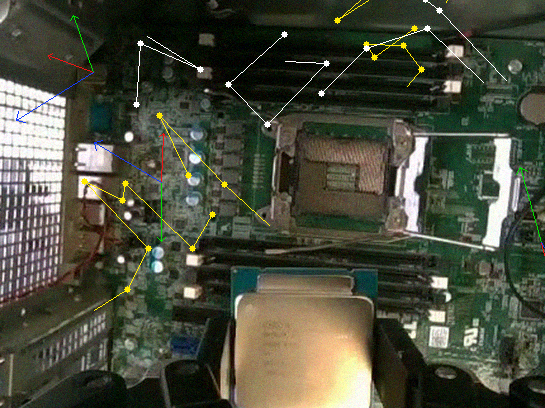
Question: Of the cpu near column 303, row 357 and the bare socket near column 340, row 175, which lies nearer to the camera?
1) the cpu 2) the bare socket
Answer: 1

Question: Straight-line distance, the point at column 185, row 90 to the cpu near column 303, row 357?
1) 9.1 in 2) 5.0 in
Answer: 1

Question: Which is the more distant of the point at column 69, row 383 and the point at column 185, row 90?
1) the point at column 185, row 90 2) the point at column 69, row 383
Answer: 1

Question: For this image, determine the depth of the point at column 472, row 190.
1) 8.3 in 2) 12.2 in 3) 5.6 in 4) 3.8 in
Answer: 2

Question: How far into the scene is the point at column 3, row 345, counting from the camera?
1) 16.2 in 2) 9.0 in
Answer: 2

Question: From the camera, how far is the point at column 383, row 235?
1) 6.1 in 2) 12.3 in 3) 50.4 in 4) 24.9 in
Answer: 2

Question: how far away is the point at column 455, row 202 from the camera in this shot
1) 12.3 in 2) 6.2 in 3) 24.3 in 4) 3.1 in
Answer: 1

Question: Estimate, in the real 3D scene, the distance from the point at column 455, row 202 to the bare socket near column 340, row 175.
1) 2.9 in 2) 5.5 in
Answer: 1

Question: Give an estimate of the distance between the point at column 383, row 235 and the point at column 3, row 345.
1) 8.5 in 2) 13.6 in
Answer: 1

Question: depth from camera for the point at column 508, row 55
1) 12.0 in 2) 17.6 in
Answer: 1

